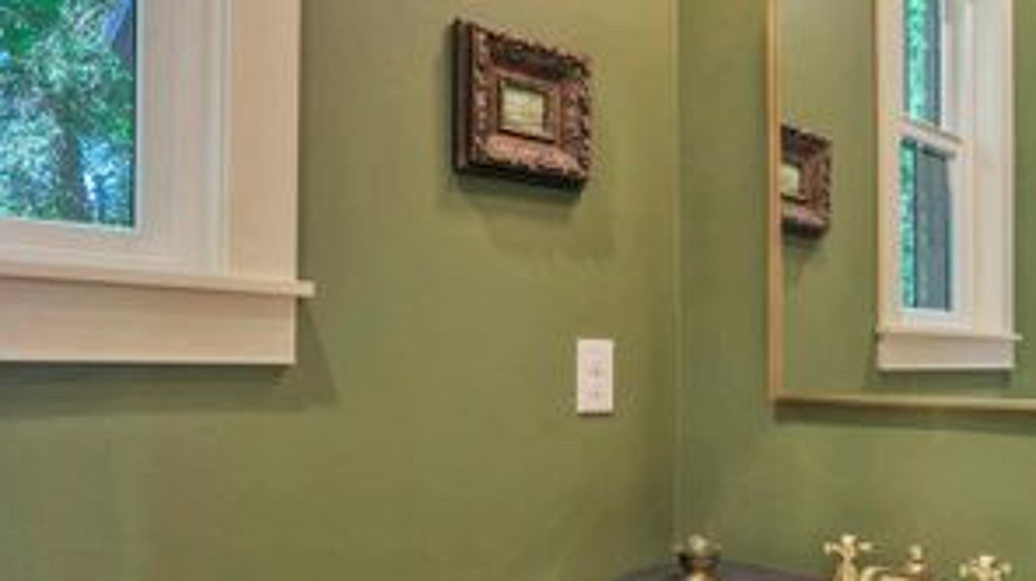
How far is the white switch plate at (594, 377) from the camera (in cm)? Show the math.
Edge pixels: (594, 337), (594, 416)
True size ≈ 13.8 cm
Size in pixels = 416 − 337 = 79 px
Focal length ≈ 860 px
Depth = focal length × true size ÷ size in pixels = 860 × 13.8 ÷ 79 = 150.2 cm
